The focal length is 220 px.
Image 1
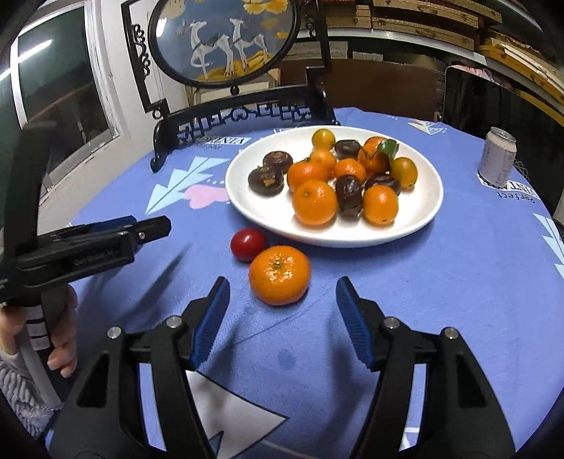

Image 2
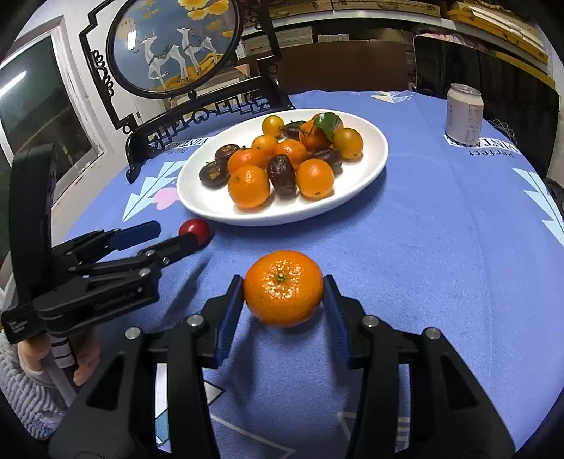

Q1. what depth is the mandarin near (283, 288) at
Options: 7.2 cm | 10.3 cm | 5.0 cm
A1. 10.3 cm

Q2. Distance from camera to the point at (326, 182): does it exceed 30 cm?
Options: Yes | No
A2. No

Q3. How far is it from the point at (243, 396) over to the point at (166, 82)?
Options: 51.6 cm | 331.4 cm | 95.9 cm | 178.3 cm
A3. 51.6 cm

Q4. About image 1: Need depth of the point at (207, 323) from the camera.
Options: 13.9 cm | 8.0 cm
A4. 8.0 cm

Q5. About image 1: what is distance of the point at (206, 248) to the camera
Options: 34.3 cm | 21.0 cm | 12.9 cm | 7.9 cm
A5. 21.0 cm

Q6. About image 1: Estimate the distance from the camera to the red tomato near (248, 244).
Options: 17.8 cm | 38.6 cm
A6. 17.8 cm

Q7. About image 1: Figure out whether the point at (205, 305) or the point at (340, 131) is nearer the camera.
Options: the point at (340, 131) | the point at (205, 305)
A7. the point at (205, 305)

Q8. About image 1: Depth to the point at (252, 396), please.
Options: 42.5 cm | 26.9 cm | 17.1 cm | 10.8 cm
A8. 10.8 cm

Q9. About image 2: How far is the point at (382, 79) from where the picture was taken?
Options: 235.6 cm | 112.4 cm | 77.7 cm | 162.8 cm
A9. 77.7 cm

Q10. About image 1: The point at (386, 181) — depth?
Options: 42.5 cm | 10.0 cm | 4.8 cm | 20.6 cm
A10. 20.6 cm

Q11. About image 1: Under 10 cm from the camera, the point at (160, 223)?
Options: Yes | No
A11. No

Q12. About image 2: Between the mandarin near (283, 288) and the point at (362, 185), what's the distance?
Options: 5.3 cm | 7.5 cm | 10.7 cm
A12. 10.7 cm

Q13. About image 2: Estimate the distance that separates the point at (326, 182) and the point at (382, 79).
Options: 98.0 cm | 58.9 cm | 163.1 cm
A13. 98.0 cm

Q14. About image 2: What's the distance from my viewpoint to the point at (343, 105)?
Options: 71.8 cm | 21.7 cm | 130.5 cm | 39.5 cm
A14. 39.5 cm

